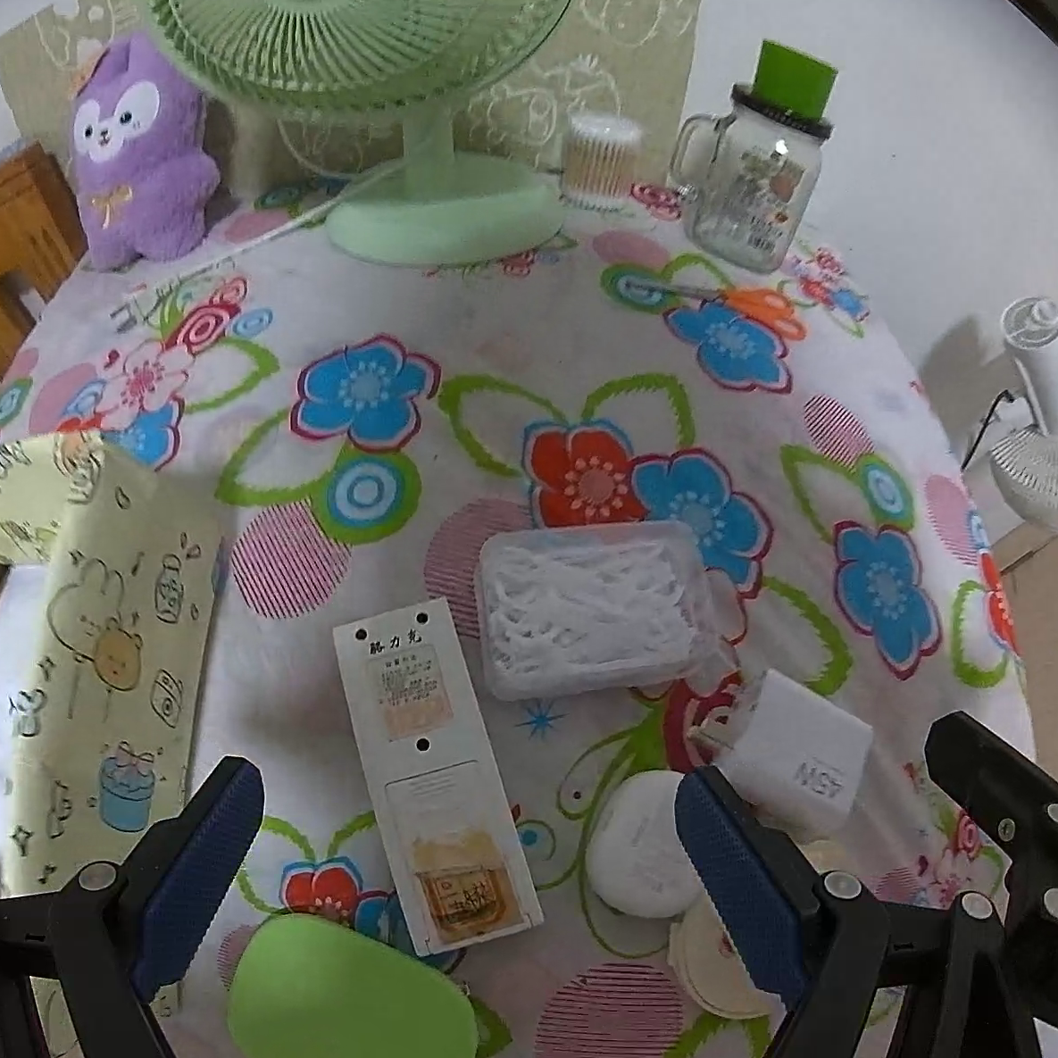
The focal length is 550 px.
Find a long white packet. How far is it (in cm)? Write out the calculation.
Position in the image: (434, 784)
Opposite edges: (370, 796), (496, 758)
Apparent span = √((496 − 370)² + (796 − 758)²) = 132 px
True span ≈ 4.4 cm
Distance = focal length × true span / apparent span = 550 × 4.4 / 132 = 18.3 cm
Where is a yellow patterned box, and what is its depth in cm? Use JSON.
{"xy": [14, 650], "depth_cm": 20.4}
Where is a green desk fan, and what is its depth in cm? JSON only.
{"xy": [425, 150], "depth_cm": 27.1}
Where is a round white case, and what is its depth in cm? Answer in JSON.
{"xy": [639, 851], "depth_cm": 17.0}
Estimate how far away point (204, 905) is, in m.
0.081
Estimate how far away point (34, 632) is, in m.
0.112
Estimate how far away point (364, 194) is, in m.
0.309
